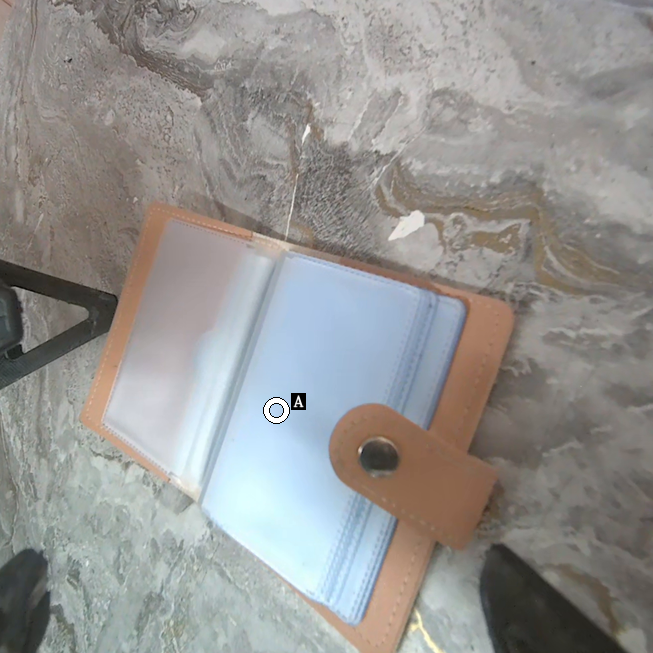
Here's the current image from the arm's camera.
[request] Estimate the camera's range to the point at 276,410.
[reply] about 15.4 centimetres
